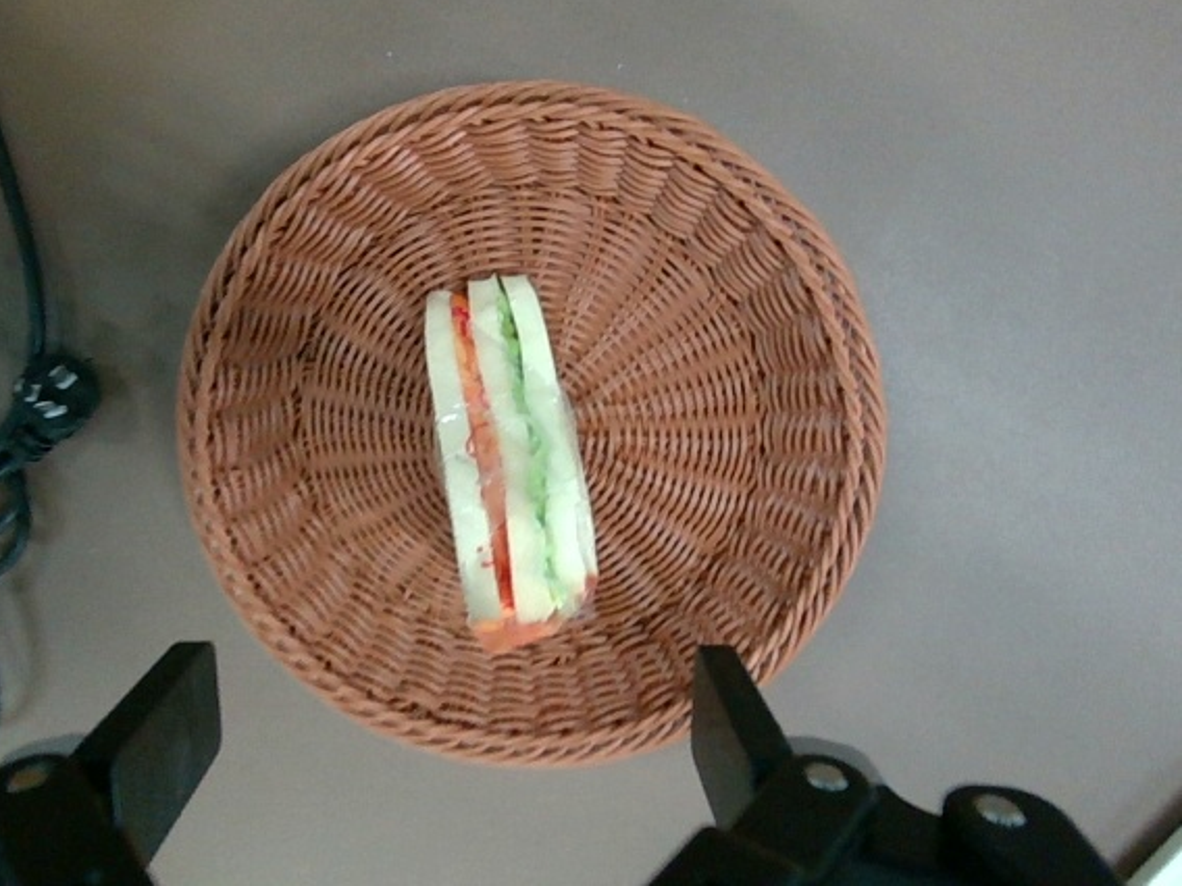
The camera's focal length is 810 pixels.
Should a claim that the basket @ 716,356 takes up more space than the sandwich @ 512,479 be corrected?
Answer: no
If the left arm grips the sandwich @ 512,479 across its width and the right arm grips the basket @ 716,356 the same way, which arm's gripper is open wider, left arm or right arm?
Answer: right arm
